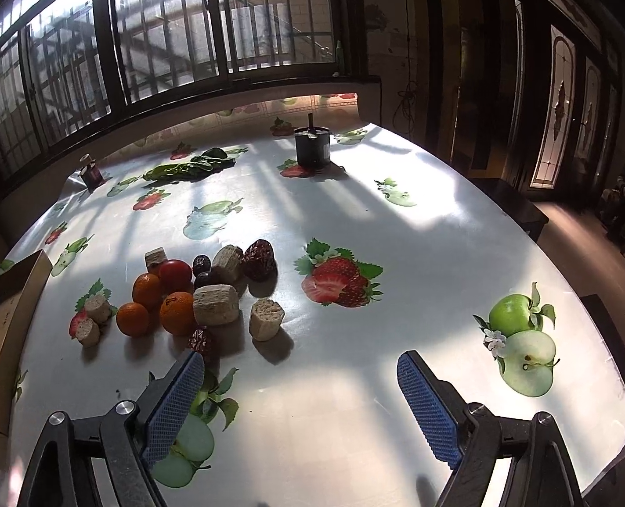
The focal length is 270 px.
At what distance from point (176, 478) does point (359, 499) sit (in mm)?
112

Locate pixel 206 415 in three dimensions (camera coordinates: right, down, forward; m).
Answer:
(-0.069, 0.106, 0.144)

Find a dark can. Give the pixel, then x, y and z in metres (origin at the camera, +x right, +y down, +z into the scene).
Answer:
(312,147), at (0.001, -0.172, 0.412)

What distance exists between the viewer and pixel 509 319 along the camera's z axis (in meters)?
0.174

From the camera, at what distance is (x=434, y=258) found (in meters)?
0.246

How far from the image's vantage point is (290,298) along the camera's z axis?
220 millimetres

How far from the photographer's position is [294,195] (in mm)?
358

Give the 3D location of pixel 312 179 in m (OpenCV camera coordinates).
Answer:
(0.001, -0.112, 0.396)

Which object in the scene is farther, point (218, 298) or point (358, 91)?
point (358, 91)

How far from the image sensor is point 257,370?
17.0 cm

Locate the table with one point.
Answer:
(347, 413)

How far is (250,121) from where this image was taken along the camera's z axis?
61.7 centimetres

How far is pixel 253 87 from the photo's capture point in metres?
1.087

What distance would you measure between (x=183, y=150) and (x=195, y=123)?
0.264 ft

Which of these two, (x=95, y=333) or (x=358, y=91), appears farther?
(x=358, y=91)

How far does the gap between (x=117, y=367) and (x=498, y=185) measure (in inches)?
63.49

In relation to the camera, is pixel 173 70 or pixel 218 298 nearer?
pixel 218 298

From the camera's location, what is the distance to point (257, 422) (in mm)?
141
